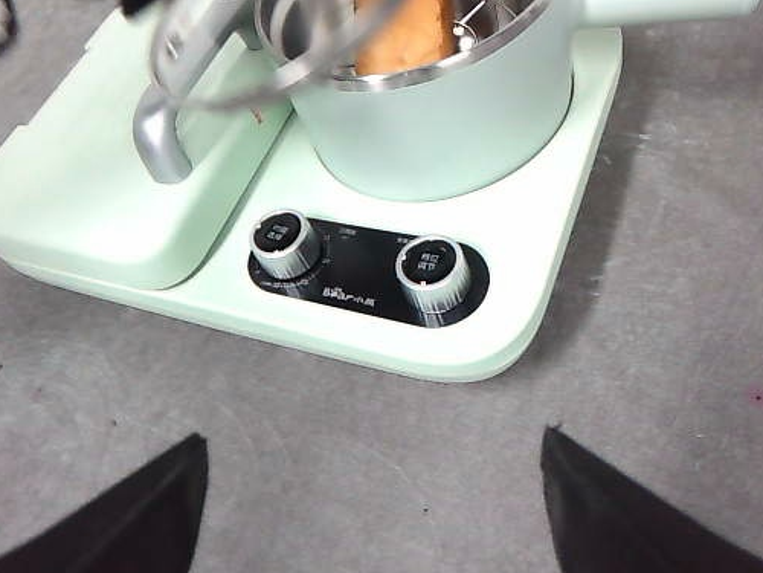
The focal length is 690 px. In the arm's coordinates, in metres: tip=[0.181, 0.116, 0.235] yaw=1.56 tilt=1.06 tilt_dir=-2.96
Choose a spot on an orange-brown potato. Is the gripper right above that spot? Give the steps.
Orange-brown potato: at (402, 12)
Going straight down, the gripper lands: below the image
Gap right in the image ≈ -0.010 m
Gap up in the image ≈ 0.274 m
Image right, in the arm's axes = (cos(yaw), sin(yaw)) = (cos(1.56), sin(1.56)) = (0.011, 1.000)
Image up, in the arm's axes = (-sin(yaw), cos(yaw)) = (-1.000, 0.011)
Move = gap right × image right + gap up × image up = -0.010 × (0.011, 1.000) + 0.274 × (-1.000, 0.011) = (-0.274, -0.007) m
Goal = tip + move = (0.181, 0.116) + (-0.274, -0.007) = (-0.093, 0.109) m
Distance to move = √((-0.274)² + (-0.007)²) = 0.274 m
Lined up (within 0.02 m)? 0.274 ≥ 0.02, so no
